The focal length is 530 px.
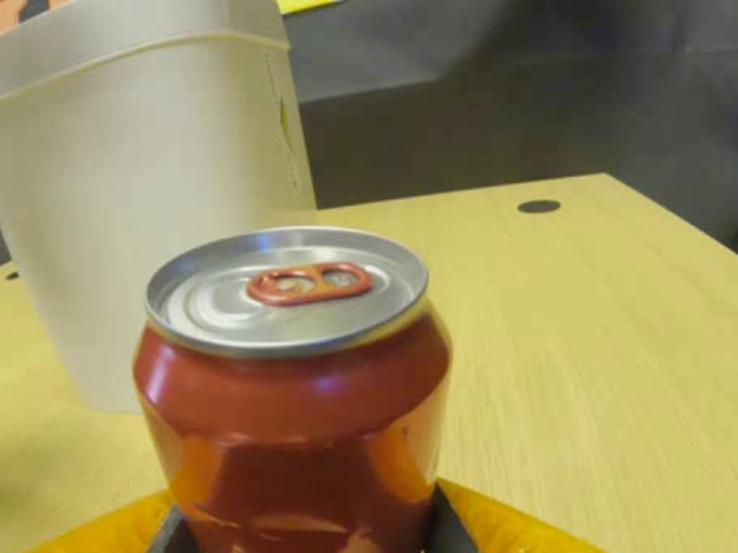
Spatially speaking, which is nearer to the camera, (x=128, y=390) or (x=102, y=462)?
(x=102, y=462)

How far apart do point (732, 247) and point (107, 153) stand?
0.849m

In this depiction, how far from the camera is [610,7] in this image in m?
0.577

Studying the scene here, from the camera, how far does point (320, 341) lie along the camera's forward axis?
0.081 m

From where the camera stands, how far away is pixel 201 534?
0.103 metres

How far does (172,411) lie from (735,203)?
2.764 ft

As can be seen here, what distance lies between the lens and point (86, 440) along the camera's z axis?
30.4cm

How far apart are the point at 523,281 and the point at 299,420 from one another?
1.272 ft

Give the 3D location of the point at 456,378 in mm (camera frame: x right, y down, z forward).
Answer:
(56, 73, 319)

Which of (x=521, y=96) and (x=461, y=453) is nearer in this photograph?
(x=461, y=453)

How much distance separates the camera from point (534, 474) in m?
0.223

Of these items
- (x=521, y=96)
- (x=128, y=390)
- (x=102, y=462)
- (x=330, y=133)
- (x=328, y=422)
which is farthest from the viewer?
(x=330, y=133)

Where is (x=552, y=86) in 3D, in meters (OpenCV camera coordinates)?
(0.268, -0.303, 0.662)

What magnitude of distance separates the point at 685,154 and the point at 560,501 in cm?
67.0

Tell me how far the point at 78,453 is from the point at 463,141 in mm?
660

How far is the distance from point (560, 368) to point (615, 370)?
0.118ft

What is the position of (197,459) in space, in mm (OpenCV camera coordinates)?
(-31, 39, 86)

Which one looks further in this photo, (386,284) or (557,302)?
(557,302)

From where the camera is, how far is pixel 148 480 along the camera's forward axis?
261 mm

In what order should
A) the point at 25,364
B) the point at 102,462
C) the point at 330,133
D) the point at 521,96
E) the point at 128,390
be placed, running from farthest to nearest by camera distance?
1. the point at 330,133
2. the point at 521,96
3. the point at 25,364
4. the point at 128,390
5. the point at 102,462

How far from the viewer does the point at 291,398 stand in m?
0.081

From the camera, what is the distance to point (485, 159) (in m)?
0.738

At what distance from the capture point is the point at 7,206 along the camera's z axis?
0.273 metres
